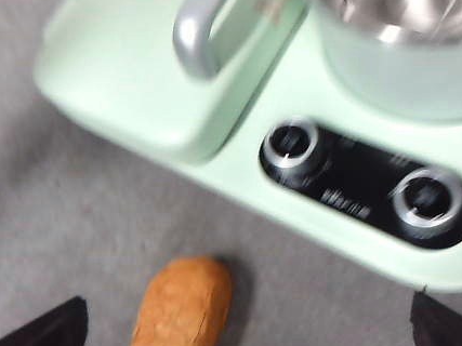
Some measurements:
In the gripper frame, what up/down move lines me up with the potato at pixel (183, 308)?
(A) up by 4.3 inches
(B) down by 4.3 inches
(B) down by 4.3 inches
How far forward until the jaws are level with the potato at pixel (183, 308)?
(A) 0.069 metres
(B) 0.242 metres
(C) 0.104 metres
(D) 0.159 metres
(D) 0.159 metres
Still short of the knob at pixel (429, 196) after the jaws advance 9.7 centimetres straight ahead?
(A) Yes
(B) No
(A) Yes
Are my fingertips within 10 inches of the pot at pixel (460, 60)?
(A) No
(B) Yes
(B) Yes
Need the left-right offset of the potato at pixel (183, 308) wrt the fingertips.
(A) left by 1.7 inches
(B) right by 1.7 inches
(A) left by 1.7 inches
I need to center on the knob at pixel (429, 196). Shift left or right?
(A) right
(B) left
(A) right
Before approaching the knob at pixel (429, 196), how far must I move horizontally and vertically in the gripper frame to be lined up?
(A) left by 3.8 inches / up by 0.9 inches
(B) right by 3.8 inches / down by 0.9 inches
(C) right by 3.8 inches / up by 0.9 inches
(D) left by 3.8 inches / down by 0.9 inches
(B) right by 3.8 inches / down by 0.9 inches
